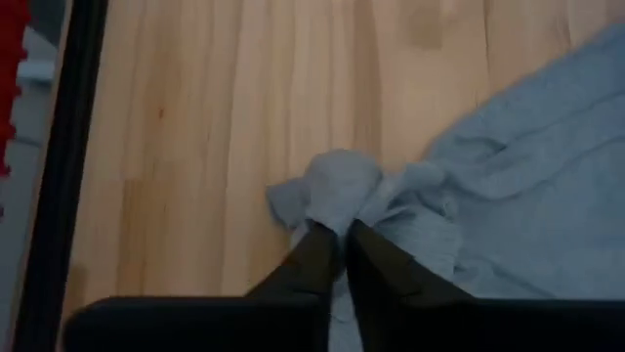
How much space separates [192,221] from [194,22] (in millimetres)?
199

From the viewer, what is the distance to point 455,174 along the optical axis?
11.20 inches

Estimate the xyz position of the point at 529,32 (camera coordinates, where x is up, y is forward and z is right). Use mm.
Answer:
(156, 335, 230)

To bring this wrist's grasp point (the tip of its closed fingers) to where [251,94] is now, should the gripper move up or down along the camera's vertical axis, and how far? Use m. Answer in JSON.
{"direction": "up", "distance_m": 0.101}

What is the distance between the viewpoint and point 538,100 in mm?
313

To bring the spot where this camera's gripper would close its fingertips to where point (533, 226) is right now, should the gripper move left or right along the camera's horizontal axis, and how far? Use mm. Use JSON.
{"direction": "right", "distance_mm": 189}

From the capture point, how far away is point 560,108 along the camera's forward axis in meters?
0.312

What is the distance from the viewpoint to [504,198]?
0.286 meters

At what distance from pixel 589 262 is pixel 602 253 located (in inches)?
0.61

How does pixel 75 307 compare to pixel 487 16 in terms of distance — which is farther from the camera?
pixel 487 16

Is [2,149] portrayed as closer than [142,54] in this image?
Yes

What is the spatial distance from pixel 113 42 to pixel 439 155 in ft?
1.101

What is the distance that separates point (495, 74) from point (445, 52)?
0.185 feet

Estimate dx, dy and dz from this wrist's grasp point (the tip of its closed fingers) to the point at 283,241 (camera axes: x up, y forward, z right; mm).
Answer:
(-37, 176, -38)

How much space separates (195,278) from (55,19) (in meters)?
0.269

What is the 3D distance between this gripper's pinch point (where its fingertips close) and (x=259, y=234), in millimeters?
188

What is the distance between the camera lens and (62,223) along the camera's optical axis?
27.0cm

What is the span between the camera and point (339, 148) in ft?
0.993

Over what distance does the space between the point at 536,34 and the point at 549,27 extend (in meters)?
0.018

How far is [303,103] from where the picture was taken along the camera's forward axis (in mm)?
308

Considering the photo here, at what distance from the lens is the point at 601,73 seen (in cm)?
31.7

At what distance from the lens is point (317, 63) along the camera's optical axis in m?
0.316

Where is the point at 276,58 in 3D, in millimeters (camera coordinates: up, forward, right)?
(120, 314, -38)

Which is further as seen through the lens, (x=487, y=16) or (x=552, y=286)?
(x=487, y=16)

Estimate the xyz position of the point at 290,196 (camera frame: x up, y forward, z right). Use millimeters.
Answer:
(-15, 282, -22)
